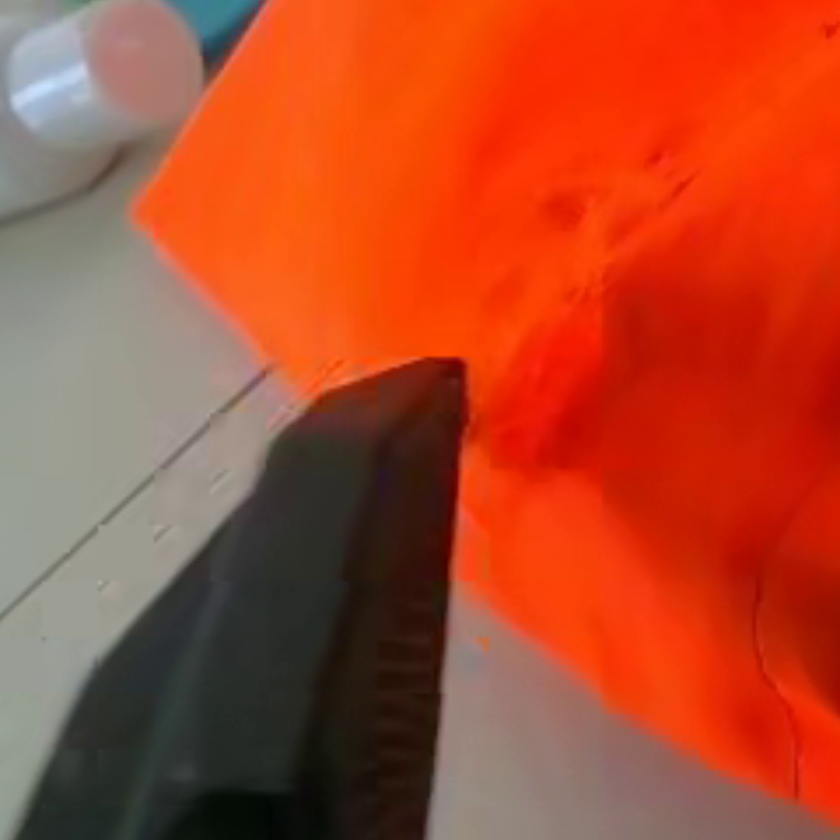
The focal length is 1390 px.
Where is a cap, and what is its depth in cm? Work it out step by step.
Position in the image: (106, 75)
Edge pixels: (12, 107), (193, 43)
Apparent size = √((193 - 12)² + (107 - 43)²) = 192 px
Actual size ≈ 3.9 cm
Distance = focal length × actual size / apparent size = 1390 × 3.9 / 192 = 28.2 cm
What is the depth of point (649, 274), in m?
0.10
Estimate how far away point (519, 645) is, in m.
0.14
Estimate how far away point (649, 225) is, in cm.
10.6
